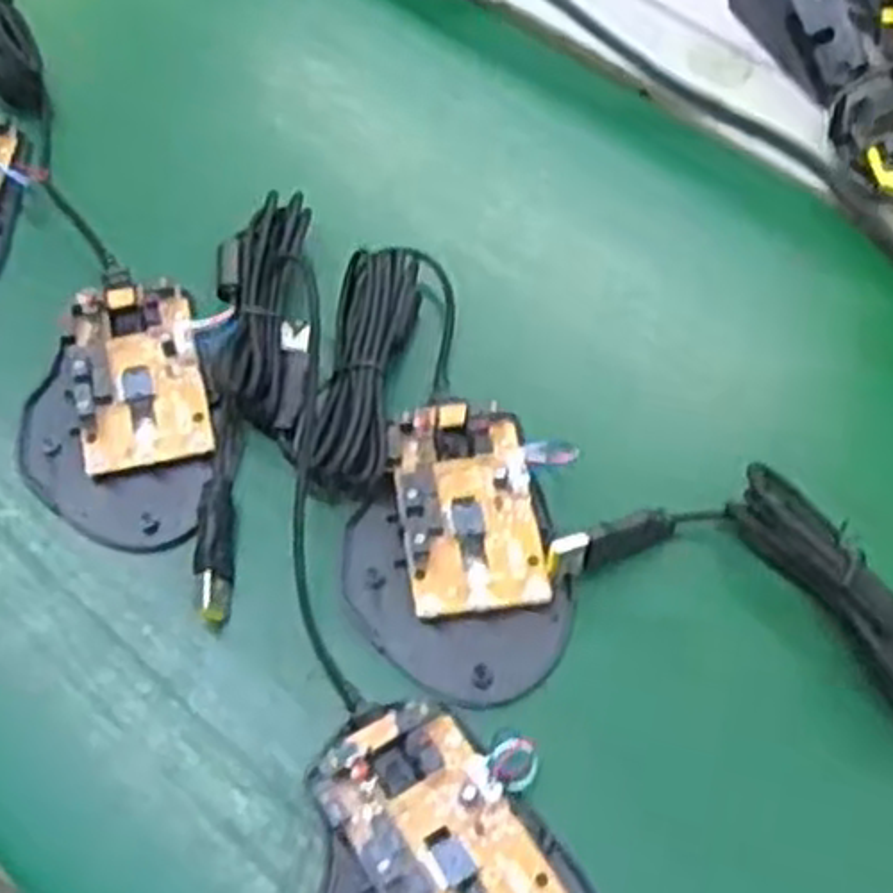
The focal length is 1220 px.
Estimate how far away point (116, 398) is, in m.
0.426
